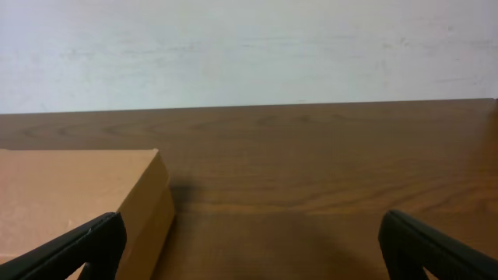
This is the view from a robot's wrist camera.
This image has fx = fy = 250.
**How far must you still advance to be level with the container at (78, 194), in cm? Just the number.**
10.8

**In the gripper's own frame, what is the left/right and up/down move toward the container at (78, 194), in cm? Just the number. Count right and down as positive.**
-14.9, 6.5

